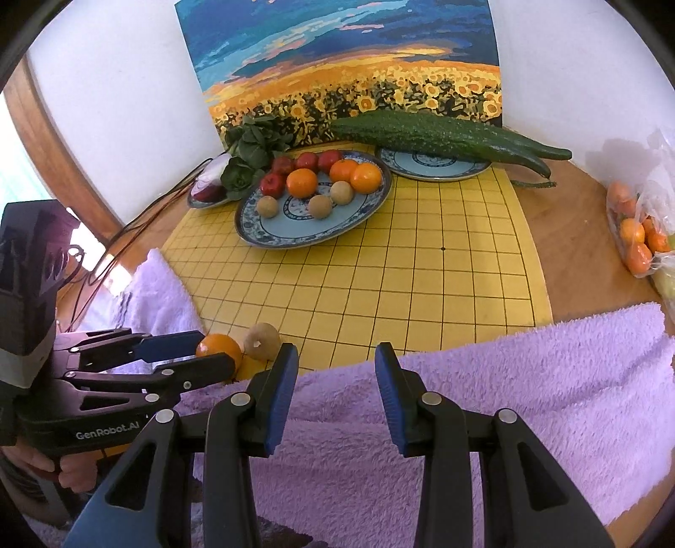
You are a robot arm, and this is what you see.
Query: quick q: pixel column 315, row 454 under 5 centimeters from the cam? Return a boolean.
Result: False
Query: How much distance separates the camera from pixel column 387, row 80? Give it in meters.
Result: Around 0.292 meters
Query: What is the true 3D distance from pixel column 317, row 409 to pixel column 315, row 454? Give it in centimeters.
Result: Around 3.0 centimeters
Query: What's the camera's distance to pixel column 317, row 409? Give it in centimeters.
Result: Around 13.9 centimeters
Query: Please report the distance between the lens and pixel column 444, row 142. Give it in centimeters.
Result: Around 23.7 centimeters
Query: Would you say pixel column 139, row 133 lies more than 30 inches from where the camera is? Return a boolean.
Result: False
